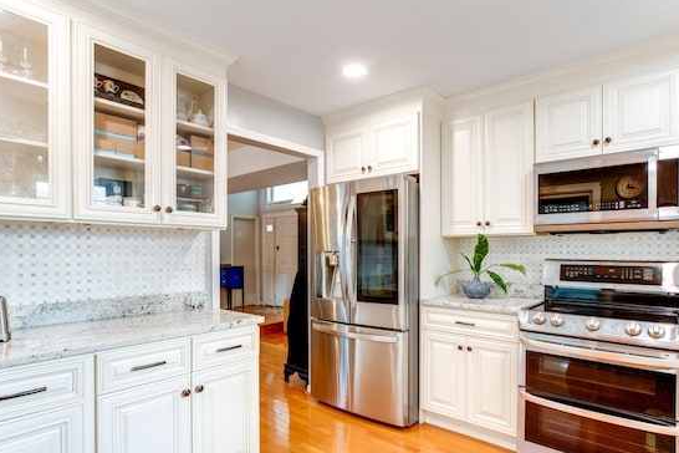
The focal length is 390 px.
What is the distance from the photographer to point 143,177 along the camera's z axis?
6.79 ft

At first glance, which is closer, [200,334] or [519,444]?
[200,334]

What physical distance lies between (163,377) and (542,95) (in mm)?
2872

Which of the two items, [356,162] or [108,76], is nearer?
[108,76]

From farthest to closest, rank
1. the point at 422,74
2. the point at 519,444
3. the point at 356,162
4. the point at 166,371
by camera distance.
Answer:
1. the point at 356,162
2. the point at 422,74
3. the point at 519,444
4. the point at 166,371

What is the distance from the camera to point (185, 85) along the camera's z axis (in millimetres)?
2313

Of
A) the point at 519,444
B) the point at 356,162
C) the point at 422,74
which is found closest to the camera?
the point at 519,444

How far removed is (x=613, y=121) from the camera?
7.77ft

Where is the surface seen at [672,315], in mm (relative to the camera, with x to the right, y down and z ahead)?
(1886, 505, 2115)

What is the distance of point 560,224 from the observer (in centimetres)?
248

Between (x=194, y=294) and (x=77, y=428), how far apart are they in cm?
107

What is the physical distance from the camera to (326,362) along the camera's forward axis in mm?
3109

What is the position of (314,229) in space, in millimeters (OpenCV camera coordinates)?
(-210, 30, 3232)

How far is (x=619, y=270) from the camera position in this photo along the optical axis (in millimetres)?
2413

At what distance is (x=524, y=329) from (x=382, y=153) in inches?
65.4

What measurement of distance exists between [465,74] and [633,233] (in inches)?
60.5

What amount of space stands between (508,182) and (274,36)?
184 centimetres

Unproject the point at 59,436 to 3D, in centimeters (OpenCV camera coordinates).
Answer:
(-108, 81, 149)

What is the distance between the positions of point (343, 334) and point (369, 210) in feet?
3.21

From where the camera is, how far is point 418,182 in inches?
116

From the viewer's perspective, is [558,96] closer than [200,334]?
No

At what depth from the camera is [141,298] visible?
2.29 metres

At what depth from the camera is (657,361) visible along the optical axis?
185cm
